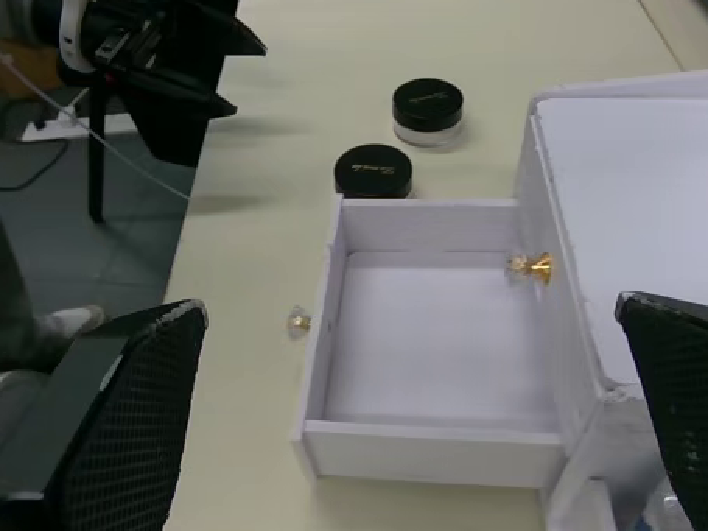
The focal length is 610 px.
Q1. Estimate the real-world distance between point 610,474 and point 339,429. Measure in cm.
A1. About 10.6 centimeters.

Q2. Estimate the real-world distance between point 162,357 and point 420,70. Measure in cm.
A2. About 47.8 centimeters.

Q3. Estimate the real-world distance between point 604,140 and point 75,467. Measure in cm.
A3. About 25.8 centimeters.

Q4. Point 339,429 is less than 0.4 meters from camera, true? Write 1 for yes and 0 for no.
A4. 1

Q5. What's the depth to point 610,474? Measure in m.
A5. About 0.225 meters from the camera.

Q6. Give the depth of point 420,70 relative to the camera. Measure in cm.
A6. Looks like 51.9 centimeters.

